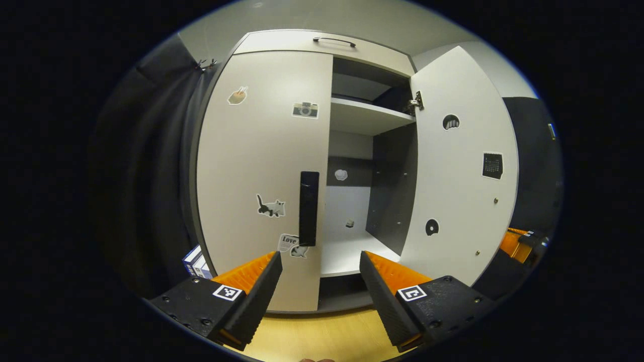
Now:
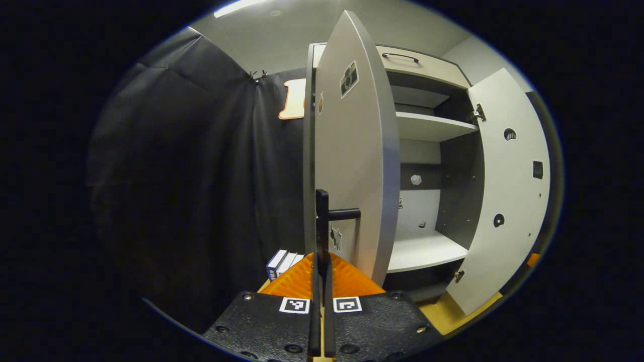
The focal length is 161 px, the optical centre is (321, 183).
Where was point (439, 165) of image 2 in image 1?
[371, 160]
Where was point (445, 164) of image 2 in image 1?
[376, 159]
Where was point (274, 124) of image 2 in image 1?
hidden
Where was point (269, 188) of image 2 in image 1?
hidden
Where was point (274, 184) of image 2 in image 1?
hidden
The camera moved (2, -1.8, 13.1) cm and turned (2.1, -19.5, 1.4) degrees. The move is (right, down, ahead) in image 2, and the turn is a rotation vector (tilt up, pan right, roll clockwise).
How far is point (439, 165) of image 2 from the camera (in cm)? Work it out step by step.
Match in image 1: (371, 160)
Lens distortion: too large to triangulate
Depth by eye ~ 42.9 cm
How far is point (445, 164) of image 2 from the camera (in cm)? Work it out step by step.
Match in image 1: (376, 159)
Lens distortion: too large to triangulate
Depth by eye ~ 40.1 cm
